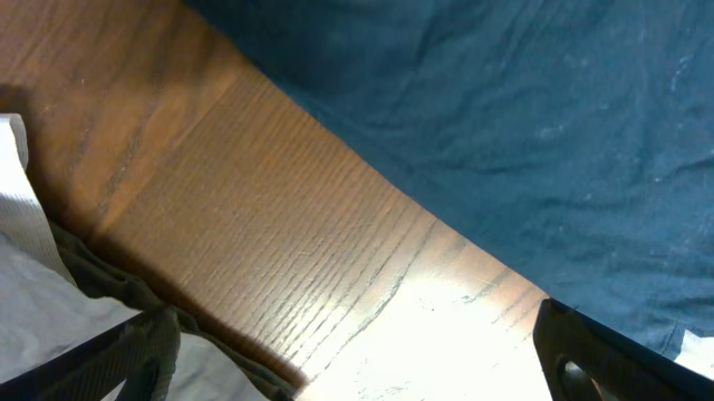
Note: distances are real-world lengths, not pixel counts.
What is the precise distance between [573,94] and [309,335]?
0.223 metres

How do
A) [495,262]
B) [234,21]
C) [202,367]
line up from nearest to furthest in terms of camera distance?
[234,21]
[202,367]
[495,262]

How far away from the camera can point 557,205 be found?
0.230m

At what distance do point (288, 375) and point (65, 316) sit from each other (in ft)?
0.460

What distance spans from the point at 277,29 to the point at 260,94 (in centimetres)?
3.7

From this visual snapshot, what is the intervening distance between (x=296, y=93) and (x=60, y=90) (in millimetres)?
129

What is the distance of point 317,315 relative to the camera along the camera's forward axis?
23.6 cm

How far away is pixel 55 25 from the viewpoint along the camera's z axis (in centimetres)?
19.3

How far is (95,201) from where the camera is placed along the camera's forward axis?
8.21 inches

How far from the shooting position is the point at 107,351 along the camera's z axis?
71 mm

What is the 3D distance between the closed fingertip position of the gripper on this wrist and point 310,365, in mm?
167

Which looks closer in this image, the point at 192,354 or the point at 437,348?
the point at 192,354

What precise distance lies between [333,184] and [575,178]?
0.152m

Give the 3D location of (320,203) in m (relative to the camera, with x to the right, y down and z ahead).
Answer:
(-0.020, 0.003, 0.225)

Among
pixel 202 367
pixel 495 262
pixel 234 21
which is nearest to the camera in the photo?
pixel 234 21

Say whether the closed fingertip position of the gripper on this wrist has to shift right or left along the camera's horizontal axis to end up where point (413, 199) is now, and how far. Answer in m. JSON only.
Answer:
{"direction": "right", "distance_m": 0.038}

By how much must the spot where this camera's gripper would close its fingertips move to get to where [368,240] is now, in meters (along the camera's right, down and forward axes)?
(0.010, -0.009, 0.138)

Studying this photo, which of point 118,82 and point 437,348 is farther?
point 437,348

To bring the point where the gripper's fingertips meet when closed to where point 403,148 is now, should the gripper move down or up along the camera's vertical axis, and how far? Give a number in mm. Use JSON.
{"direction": "up", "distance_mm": 65}

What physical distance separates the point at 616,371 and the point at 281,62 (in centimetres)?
19.7

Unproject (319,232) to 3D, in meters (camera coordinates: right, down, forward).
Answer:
(-0.021, 0.021, 0.228)

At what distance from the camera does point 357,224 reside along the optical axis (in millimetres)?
230

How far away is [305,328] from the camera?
0.236 m

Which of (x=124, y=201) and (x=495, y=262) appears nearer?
(x=124, y=201)

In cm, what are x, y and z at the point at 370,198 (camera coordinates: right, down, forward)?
(1.1, 0.0, 22.9)

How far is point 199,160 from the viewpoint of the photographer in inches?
8.37

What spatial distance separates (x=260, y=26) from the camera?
0.652 feet
